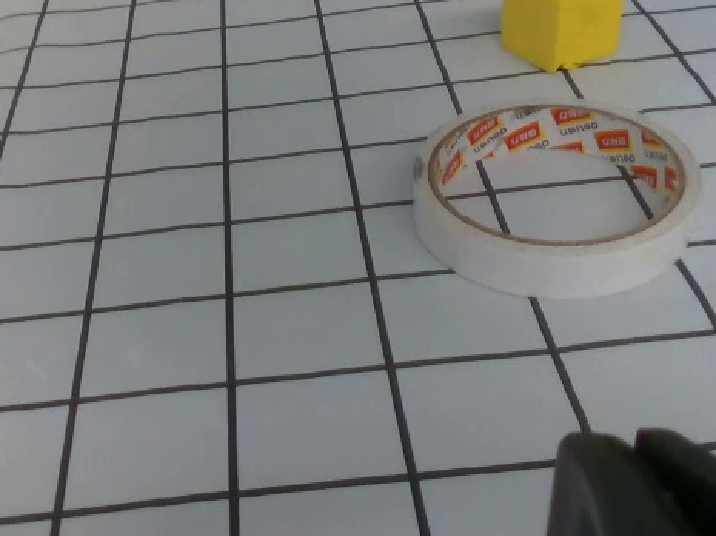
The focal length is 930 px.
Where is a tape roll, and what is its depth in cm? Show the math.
Pixel: (513, 264)
Endpoints: (415, 193), (695, 204)
Apparent size = √((695 - 415)² + (204 - 193)²) = 280 px
Physical size ≈ 9.1 cm
Depth = focal length · physical size / apparent size = 930 · 9.1 / 280 = 30.2 cm
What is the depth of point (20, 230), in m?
0.373
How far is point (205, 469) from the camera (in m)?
0.271
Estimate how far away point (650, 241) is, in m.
0.300
